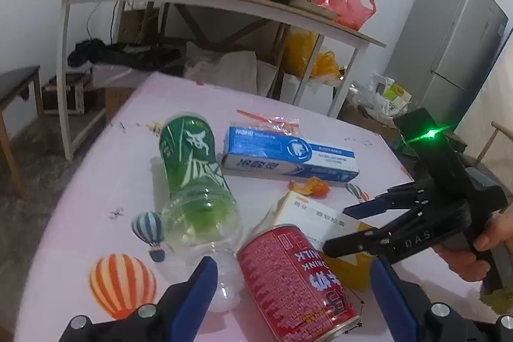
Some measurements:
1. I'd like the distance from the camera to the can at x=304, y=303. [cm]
about 15.2 cm
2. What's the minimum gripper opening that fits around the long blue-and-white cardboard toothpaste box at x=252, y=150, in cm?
about 5.6 cm
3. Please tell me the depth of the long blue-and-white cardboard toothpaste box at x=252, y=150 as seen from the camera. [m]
about 0.326 m
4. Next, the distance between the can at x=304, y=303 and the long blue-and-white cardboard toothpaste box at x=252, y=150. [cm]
about 22.3 cm
